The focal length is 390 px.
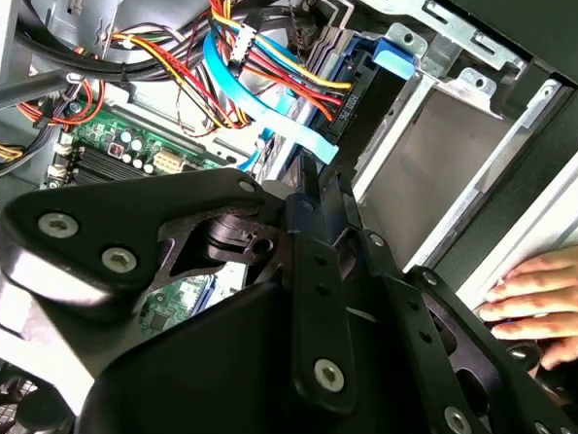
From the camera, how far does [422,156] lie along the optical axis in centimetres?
27.0

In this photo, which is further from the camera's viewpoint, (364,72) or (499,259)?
(499,259)

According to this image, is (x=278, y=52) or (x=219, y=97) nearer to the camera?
(x=278, y=52)

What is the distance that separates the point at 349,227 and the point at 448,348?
47 mm

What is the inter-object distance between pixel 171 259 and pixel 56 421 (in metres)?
0.30

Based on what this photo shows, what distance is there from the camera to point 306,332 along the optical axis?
7.2cm

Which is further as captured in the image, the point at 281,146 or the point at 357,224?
the point at 281,146

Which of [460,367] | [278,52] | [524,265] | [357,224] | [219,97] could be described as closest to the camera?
[460,367]

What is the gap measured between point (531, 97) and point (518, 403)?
4.69 inches

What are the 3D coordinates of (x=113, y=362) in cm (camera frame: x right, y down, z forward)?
(-2.8, 2.3, 6.2)

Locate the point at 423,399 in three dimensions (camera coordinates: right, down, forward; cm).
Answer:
(2.5, 3.4, 7.1)

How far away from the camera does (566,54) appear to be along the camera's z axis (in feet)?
0.45

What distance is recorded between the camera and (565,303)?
0.36 meters

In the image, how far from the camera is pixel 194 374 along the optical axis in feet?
0.21

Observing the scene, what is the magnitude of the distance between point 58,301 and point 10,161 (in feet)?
0.97

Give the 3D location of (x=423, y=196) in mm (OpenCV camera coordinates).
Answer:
(87, -14, 249)

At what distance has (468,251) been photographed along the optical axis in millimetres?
176

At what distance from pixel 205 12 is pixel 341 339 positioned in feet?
0.91

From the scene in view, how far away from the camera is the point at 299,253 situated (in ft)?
0.31

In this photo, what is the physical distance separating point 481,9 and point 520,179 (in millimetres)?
71

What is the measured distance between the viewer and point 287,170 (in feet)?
0.61

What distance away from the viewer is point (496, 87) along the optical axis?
0.514 ft

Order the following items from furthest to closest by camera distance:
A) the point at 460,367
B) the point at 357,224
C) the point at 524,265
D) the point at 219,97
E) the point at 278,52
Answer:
1. the point at 524,265
2. the point at 219,97
3. the point at 278,52
4. the point at 357,224
5. the point at 460,367
